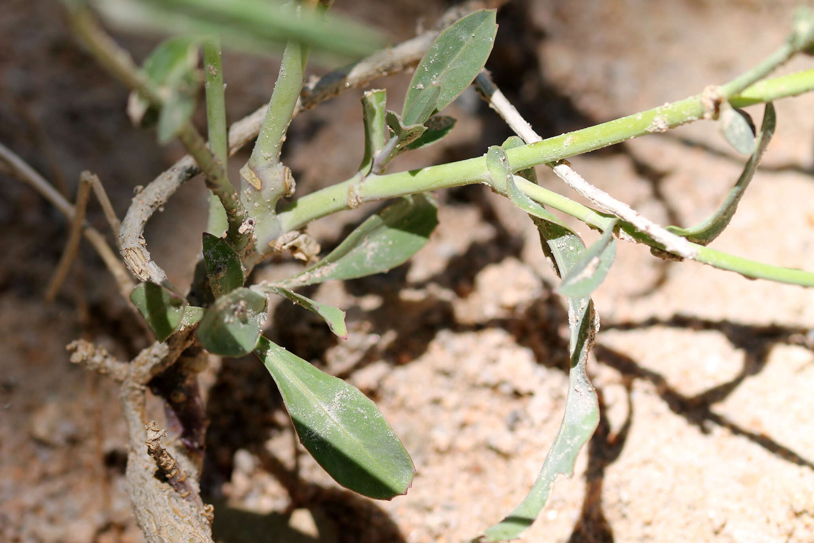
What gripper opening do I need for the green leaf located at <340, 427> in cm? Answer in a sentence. The green leaf located at <340, 427> is approximately 1.1 centimetres in width.
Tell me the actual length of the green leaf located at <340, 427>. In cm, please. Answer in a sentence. The actual length of the green leaf located at <340, 427> is close to 2.9 centimetres.
